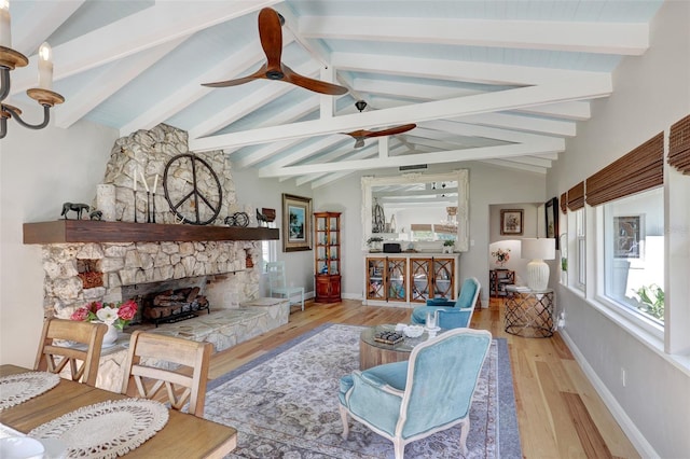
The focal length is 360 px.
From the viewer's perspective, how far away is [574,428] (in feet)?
8.37

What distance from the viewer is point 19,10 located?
7.66 ft

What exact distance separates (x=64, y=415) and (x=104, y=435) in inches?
11.2

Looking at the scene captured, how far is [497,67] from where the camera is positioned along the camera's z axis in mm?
3031

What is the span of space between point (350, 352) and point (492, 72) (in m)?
3.21

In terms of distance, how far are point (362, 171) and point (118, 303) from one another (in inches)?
204

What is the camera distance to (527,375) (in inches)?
138

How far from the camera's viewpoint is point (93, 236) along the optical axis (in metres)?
3.22

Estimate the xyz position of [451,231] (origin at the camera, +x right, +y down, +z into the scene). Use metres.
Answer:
(2.06, 0.03, 6.97)

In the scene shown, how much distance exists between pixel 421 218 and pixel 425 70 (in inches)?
165

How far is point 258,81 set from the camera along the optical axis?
393 cm

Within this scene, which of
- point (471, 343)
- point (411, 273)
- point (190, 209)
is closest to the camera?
point (471, 343)

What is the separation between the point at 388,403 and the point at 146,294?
3.82m

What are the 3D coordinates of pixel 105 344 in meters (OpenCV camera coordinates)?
(-2.23, 1.07, 3.34)

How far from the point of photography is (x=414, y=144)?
6.71 metres

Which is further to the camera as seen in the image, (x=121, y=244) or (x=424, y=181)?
(x=424, y=181)

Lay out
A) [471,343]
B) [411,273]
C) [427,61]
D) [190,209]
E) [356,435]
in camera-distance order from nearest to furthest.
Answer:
[471,343], [356,435], [427,61], [190,209], [411,273]

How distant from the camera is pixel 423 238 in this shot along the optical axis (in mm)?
7172

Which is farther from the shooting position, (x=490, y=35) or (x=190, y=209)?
(x=190, y=209)

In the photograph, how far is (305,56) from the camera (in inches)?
146

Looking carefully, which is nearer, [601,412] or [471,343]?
[471,343]

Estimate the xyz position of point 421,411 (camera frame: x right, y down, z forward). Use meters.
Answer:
(0.41, 0.99, 1.95)

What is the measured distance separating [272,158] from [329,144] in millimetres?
1090
